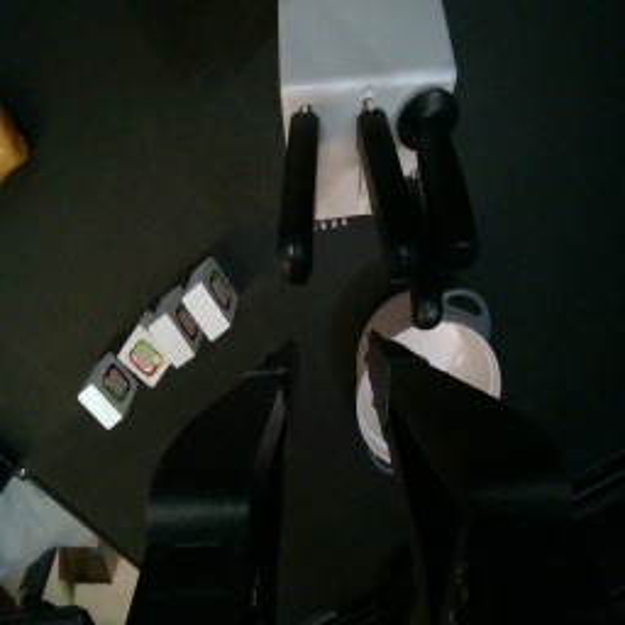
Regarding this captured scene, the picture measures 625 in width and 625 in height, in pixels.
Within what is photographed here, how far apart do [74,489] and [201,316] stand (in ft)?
0.89

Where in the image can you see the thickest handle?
(430, 208)

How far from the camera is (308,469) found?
0.42 m

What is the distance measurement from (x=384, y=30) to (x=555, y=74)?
0.18 metres

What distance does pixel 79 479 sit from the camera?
42.6 centimetres

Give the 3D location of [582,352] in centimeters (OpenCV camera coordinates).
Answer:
(25.2, 3.0, 35.8)

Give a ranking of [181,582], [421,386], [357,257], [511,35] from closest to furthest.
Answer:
1. [181,582]
2. [421,386]
3. [511,35]
4. [357,257]

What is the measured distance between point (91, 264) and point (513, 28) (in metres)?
0.35

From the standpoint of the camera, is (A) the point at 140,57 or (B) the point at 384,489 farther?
(B) the point at 384,489

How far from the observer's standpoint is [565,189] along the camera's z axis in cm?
29.9

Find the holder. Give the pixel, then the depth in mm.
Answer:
(367, 50), 158 mm

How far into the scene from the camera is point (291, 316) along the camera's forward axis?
0.34 m

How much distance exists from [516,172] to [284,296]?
0.20m

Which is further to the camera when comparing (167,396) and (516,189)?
(167,396)

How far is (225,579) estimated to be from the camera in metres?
0.07

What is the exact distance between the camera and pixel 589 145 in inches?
11.30

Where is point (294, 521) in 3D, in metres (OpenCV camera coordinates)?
(-0.024, 0.186, 0.450)

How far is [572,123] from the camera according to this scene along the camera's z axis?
0.922 feet

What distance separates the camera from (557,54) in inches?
10.40
